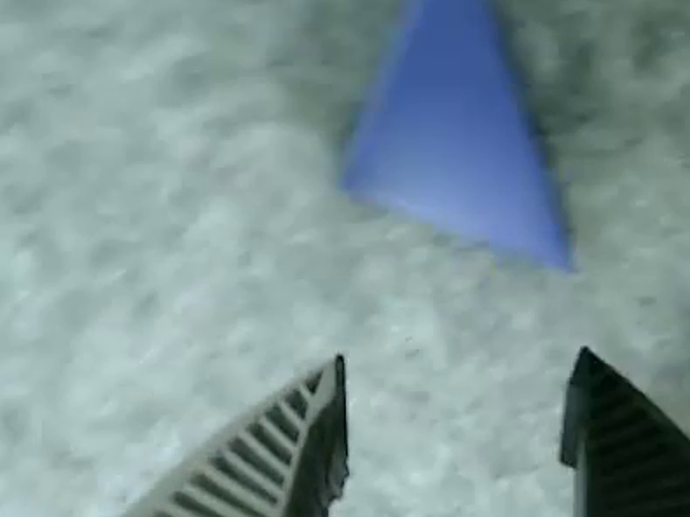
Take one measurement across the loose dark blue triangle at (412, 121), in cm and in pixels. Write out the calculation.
True size: about 3.0 cm
Endpoints: (351, 143), (515, 87)
Apparent size = sqrt((515 - 351)^2 + (143 - 87)^2) = 173 px
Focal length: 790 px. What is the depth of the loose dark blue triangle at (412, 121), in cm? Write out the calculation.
Distance from the camera = focal length * true size / apparent size = 790 * 3.0 / 173 = 13.7 cm
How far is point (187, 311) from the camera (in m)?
0.154
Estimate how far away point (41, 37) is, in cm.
12.6
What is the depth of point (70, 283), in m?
0.150
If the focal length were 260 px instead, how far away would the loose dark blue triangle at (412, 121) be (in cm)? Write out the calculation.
Distance from the camera = focal length * true size / apparent size = 260 * 3.0 / 173 = 4.5 cm
